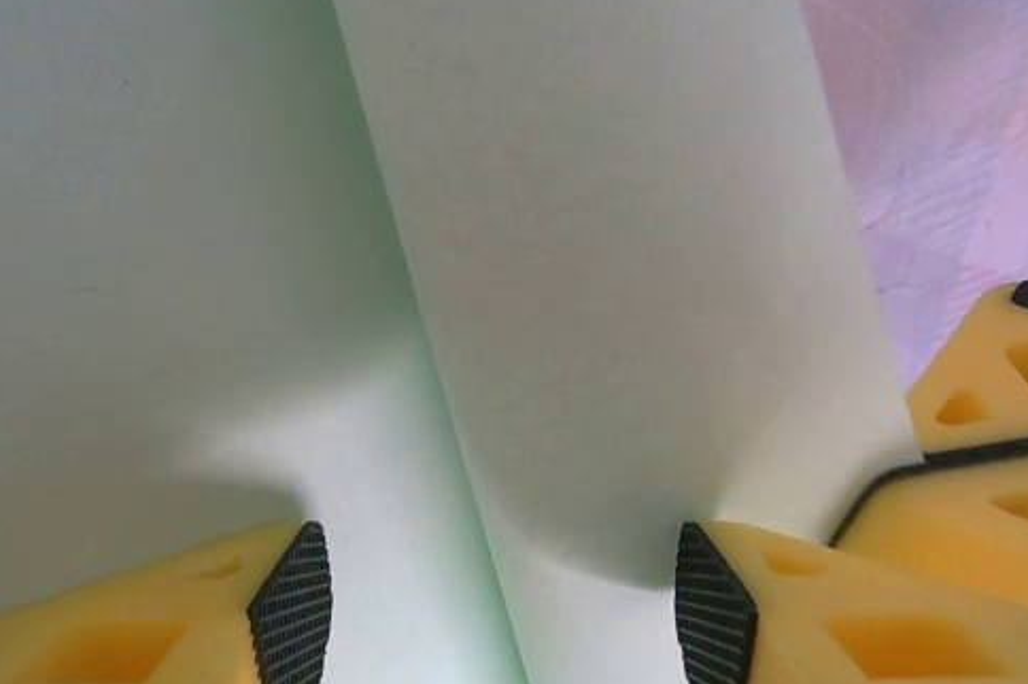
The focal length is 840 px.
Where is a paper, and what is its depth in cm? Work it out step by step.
Pixel: (527, 162)
Opposite edges: (408, 263), (836, 144)
Apparent span = √((836 - 408)² + (263 - 144)²) = 444 px
True span ≈ 4.6 cm
Depth = focal length · true span / apparent span = 840 · 4.6 / 444 = 8.7 cm
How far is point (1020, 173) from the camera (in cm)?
30.5
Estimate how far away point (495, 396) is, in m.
0.089
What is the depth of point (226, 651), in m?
0.063
